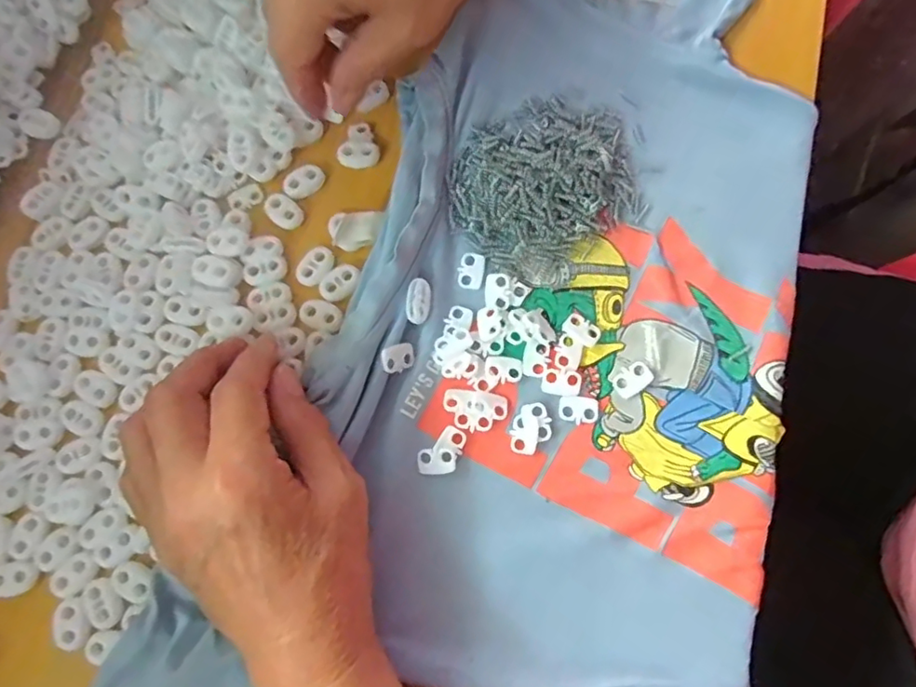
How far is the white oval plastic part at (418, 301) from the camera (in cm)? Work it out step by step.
Opposite edges: (420, 277), (417, 325)
Physical size ≈ 2.4 cm
Apparent size = √((420 - 417)² + (325 - 277)²) = 48 px
Focal length ≈ 570 px
Depth = focal length × physical size / apparent size = 570 × 2.4 / 48 = 28.5 cm
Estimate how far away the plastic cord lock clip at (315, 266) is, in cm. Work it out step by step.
Opposite edges: (330, 249), (299, 283)
Physical size ≈ 2.4 cm
Apparent size = √((330 - 299)² + (283 - 249)²) = 46 px
Depth = focal length × physical size / apparent size = 570 × 2.4 / 46 = 29.7 cm
